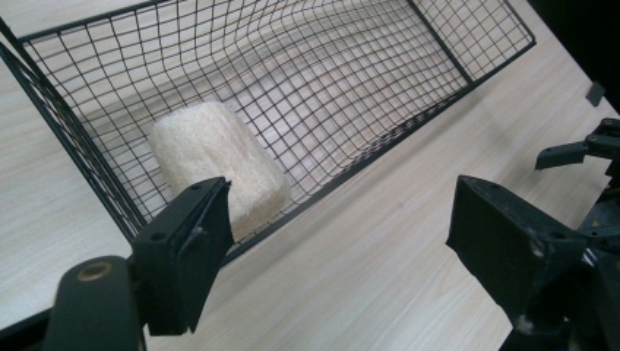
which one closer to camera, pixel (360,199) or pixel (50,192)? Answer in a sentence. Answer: Comparing pixel (360,199) and pixel (50,192), the smaller distance from the camera belongs to pixel (50,192).
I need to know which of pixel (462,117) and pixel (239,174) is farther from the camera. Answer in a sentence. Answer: Of pixel (462,117) and pixel (239,174), the one with the larger depth is pixel (462,117).
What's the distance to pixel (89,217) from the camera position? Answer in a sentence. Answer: In camera coordinates, pixel (89,217) has a depth of 20.2 cm.
